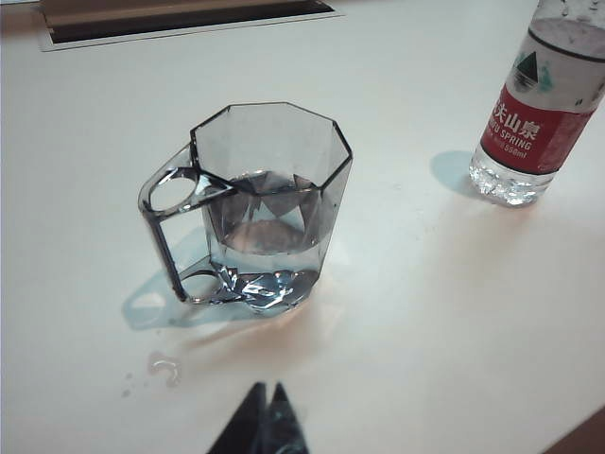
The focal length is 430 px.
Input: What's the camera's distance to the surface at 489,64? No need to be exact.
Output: approximately 22 inches
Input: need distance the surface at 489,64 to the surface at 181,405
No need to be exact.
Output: approximately 21 inches
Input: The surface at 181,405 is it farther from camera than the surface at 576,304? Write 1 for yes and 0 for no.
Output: 0
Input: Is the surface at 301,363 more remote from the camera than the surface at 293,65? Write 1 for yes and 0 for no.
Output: 0
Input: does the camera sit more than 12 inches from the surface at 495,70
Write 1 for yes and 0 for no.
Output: 1
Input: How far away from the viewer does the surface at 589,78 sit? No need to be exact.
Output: approximately 11 inches
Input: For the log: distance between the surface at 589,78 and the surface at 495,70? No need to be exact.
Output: approximately 12 inches
